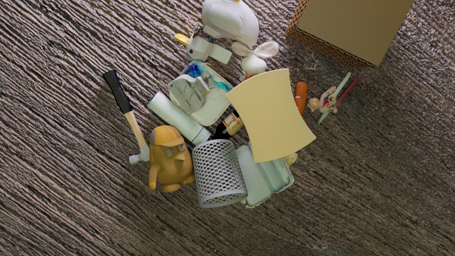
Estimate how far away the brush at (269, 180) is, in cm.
112.8
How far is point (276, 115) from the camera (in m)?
0.933
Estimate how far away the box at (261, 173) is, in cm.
107.7
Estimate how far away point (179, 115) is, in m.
1.064
